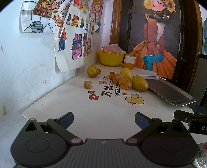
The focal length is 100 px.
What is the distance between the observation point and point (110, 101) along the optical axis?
26.5 centimetres

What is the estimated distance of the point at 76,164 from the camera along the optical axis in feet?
0.122

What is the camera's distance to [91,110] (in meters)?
0.218

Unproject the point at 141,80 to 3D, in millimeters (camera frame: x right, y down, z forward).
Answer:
(133, -31, 327)

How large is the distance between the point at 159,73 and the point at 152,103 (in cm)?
87.3

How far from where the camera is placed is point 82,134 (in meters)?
0.155

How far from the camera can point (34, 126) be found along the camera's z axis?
7.0 cm

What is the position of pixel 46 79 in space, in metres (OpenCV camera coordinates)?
(-0.171, -0.030, 0.249)

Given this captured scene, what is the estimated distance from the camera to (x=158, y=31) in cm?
77.2

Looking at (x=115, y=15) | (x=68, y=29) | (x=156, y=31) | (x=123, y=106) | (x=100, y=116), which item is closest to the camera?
(x=100, y=116)

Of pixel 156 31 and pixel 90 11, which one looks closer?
pixel 90 11

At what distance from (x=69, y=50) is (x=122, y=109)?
0.932ft

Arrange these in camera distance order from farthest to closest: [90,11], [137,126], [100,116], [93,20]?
[93,20]
[90,11]
[100,116]
[137,126]

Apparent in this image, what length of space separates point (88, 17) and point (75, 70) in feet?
0.977

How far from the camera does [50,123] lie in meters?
0.076

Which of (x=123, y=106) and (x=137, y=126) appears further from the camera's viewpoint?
(x=123, y=106)

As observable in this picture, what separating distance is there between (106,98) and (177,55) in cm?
109.4

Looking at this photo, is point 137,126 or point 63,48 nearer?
point 137,126

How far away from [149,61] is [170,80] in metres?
0.376

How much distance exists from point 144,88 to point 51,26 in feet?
1.205

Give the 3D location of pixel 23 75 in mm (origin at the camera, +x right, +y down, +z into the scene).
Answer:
(-185, -32, 160)

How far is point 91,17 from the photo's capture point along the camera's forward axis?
1.428ft

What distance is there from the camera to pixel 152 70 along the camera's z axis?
0.970 m
